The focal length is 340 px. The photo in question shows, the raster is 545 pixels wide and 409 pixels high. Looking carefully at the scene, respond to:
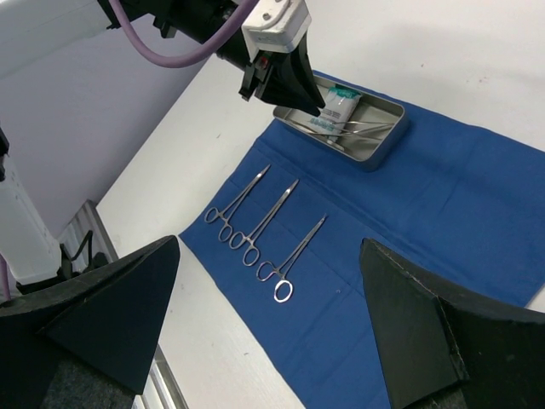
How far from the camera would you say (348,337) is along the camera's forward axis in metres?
0.361

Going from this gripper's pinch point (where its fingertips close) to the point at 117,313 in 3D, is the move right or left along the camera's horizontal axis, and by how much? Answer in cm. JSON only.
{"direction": "left", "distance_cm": 4.1}

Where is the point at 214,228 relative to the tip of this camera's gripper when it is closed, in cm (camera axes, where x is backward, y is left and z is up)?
(-39.1, 9.9, -2.4)

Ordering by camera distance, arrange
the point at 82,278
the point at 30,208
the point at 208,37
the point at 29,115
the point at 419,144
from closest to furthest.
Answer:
the point at 82,278 < the point at 208,37 < the point at 419,144 < the point at 30,208 < the point at 29,115

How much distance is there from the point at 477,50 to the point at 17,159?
33.51 inches

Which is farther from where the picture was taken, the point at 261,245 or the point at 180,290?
the point at 180,290

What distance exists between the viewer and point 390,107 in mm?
440

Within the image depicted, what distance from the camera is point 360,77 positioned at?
50.3 centimetres

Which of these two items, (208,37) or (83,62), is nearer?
(208,37)

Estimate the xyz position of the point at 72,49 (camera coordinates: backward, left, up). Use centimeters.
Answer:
(-65.5, 40.8, 30.2)

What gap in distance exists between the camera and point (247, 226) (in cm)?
50.4

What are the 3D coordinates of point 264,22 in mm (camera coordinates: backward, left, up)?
(-280, 12, 151)

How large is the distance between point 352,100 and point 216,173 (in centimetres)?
26.4

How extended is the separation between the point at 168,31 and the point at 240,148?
0.839 ft

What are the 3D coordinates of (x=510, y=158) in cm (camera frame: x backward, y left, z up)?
(-34.6, -24.2, 4.6)

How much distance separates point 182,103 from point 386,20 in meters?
0.459

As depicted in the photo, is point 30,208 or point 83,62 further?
point 83,62

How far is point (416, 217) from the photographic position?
37.3cm

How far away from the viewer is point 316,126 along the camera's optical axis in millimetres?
486

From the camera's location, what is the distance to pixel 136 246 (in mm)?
638

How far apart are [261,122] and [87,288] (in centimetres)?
52.4

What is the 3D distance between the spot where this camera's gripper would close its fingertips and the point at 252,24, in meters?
0.221

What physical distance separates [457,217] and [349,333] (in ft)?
0.554

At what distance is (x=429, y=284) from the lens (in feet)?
0.298

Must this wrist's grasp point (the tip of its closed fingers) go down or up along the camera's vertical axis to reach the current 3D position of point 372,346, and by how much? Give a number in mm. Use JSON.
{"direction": "down", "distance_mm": 130}

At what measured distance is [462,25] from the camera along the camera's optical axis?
17.46 inches

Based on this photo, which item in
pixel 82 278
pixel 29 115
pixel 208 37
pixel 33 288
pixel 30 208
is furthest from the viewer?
pixel 29 115
